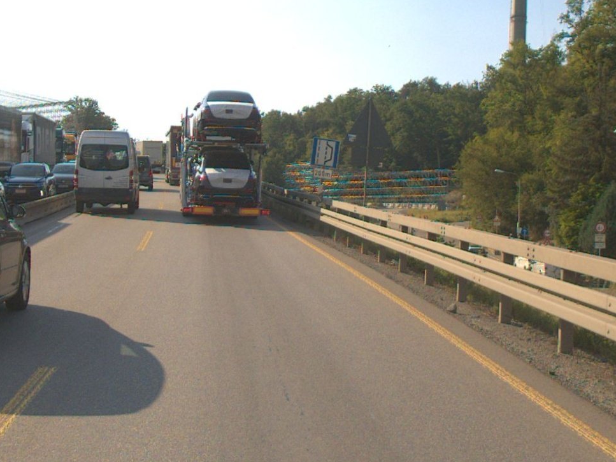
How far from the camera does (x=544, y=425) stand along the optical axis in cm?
669

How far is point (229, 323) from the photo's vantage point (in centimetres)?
1063

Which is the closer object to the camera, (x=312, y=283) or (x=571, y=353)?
(x=571, y=353)

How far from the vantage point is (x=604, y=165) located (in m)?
64.4

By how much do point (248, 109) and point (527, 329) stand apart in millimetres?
18932

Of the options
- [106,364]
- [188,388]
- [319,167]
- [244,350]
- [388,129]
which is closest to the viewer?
[188,388]

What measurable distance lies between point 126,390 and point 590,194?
6101 cm

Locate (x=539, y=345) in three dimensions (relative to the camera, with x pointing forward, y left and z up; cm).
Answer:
(1011, -221, -103)

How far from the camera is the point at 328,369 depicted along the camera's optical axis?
323 inches

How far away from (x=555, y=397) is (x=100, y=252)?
501 inches

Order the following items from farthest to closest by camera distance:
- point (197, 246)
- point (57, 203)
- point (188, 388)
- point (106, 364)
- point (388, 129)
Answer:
point (57, 203)
point (388, 129)
point (197, 246)
point (106, 364)
point (188, 388)

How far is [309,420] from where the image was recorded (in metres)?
6.65

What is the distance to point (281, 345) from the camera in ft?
31.1

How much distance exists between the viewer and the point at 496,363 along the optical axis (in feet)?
29.1

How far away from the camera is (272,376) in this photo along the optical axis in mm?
7967

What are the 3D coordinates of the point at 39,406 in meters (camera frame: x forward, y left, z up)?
(6.74, 1.76, -1.11)

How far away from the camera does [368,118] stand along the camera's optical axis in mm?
23701

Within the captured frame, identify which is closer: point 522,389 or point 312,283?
point 522,389

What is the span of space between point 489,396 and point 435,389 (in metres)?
0.40

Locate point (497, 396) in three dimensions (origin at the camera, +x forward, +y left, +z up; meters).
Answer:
(7.54, -1.35, -1.12)

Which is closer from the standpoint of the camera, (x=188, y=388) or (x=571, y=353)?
(x=188, y=388)

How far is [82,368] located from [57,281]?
20.9 ft

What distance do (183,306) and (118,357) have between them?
3.42 m
